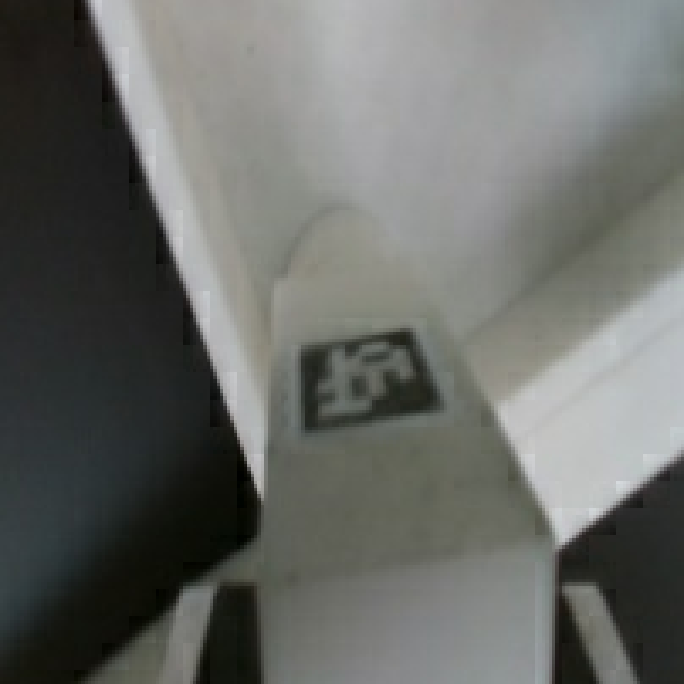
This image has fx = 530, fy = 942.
Find the distance between the point at (x=160, y=374) and the camera. I need it in m. A rough figure will do. 0.14 metres.
Measure the point at (x=106, y=198) to the point at (x=79, y=435), straight line. I need it in m. A rough figure will do. 0.04 metres.
the point at (x=79, y=435) further than 0.1 metres from cam
Return a boolean. True
Report the depth value at the point at (x=106, y=198). I need it in m. A rough figure will do. 0.13 metres.
How far away does the point at (x=86, y=106) sit from the point where this was shot? I need it in m. A rough figure will do. 0.13 metres.
What distance separates the point at (x=231, y=218) from the camera? I need it in m. A rough figure will do. 0.13 metres.
Could you work out the distance between the point at (x=86, y=106) and the point at (x=231, y=218)? I need it in m. A rough figure will do. 0.04 metres.
What is the distance between the camera and the point at (x=584, y=225)? I need it in m. A rough figure will do. 0.14 metres.
